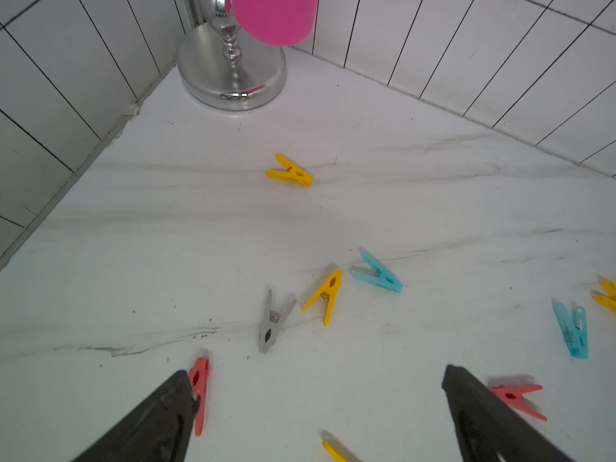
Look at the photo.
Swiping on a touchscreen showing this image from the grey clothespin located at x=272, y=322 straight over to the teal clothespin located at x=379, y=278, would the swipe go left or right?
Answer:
Right
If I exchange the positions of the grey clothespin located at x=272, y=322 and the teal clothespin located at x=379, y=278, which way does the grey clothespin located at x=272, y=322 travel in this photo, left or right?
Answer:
Right
